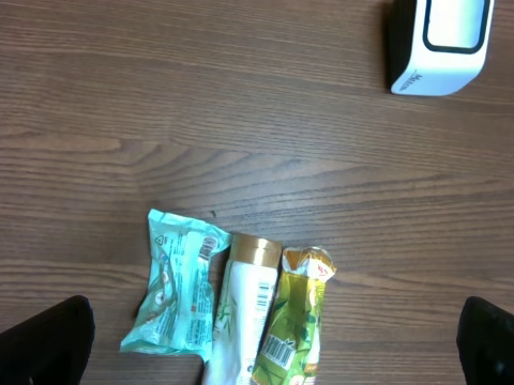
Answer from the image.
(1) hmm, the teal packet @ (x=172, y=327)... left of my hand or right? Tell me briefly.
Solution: The teal packet @ (x=172, y=327) lies to the gripper's left.
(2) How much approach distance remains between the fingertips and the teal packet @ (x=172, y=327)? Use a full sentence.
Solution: In the pointing direction, the distance still to close between the jaws and the teal packet @ (x=172, y=327) is 15.0 centimetres.
